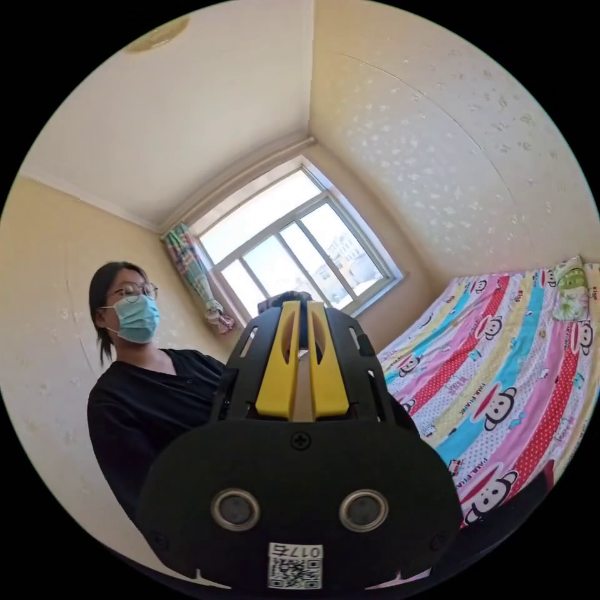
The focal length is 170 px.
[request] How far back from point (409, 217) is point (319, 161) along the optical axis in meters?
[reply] Approx. 0.27 metres
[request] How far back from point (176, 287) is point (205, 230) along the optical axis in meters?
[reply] Approx. 0.39 metres
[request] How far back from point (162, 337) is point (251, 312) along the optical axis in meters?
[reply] Approx. 0.80 metres
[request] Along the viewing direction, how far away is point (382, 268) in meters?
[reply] Approx. 1.88 metres
